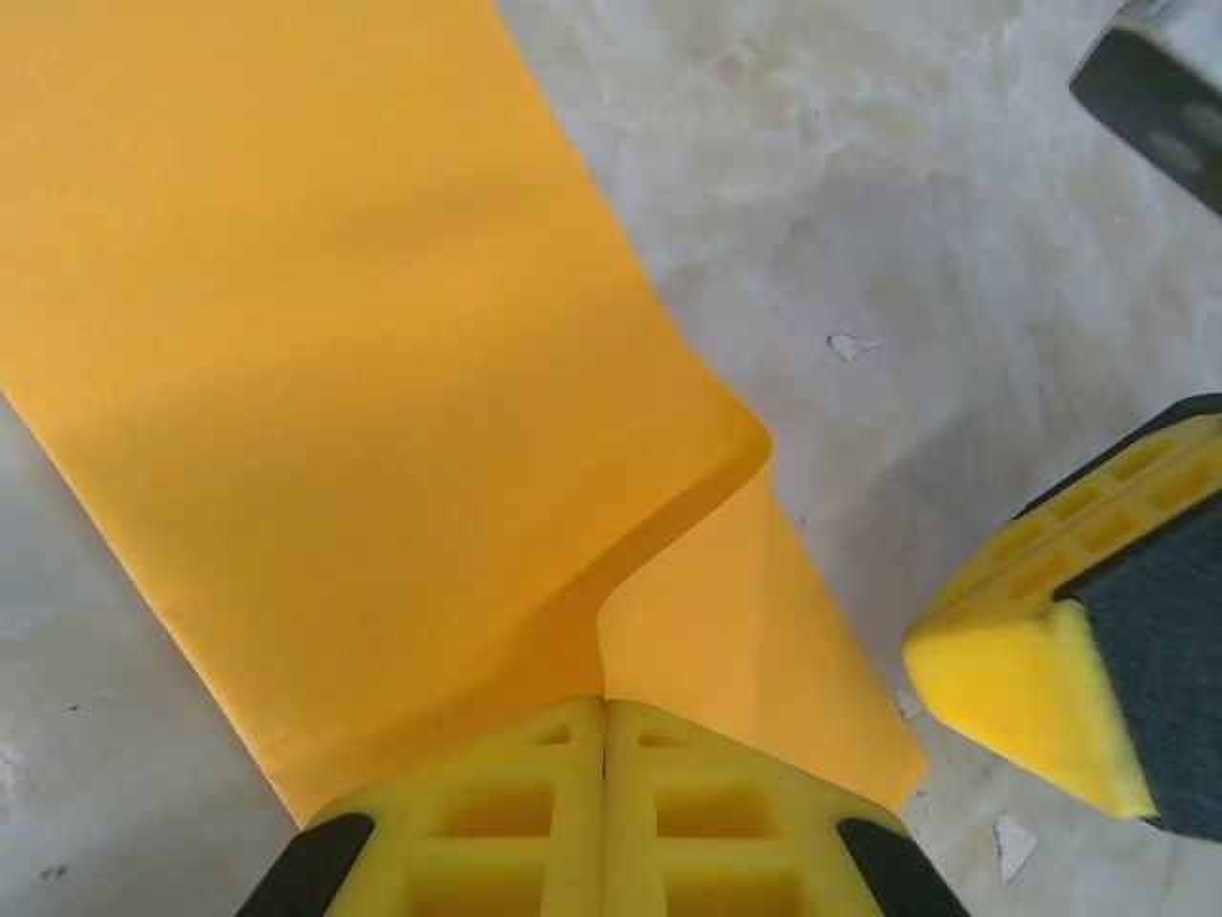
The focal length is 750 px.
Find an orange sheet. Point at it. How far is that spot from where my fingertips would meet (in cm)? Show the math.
Where the fingertips would meet: pixel (604, 739), depth ≈ 9.4 cm
Orange sheet: pixel (346, 358), depth ≈ 11.1 cm
Forward = object depth − fingertip depth = 11.1 − 9.4 = 1.7 cm
Right of the fingertips ≈ -3.8 cm
Down from the fingertips ≈ -5.0 cm
Straight-line distance = √(forward² + right² + down²) = √(1.7² + (-3.8)² + (-5.0)²) = 6.5 cm
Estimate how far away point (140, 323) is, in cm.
9.9
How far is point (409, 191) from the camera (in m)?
0.121
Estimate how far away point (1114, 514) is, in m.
0.114
